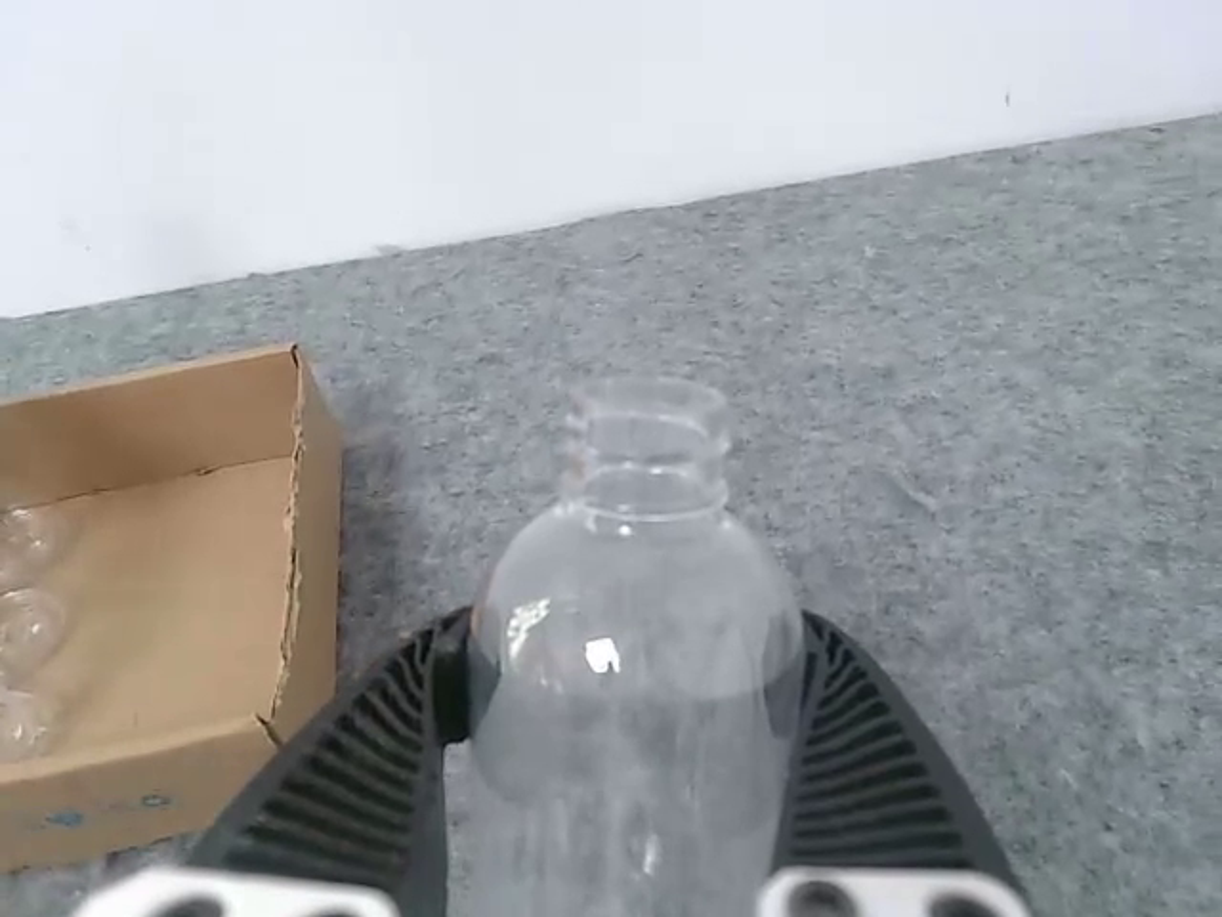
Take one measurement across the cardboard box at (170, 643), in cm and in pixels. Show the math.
Physical span ~ 16.1 cm
Opposite edges: (170, 367), (170, 833)
Span in the image = 833 - 367 = 466 px
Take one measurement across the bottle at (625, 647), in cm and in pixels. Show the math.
Physical span ~ 4.4 cm
Opposite edges: (470, 647), (800, 647)
Span in the image = 800 - 470 = 330 px
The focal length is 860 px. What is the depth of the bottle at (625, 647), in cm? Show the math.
Distance = focal length * physical span / span in the image = 860 * 4.4 / 330 = 11.5 cm
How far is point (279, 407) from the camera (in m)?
0.336
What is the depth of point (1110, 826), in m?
0.241
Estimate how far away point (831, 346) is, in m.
0.381
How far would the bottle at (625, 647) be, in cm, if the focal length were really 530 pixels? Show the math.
Distance = focal length * physical span / span in the image = 530 * 4.4 / 330 = 7.1 cm
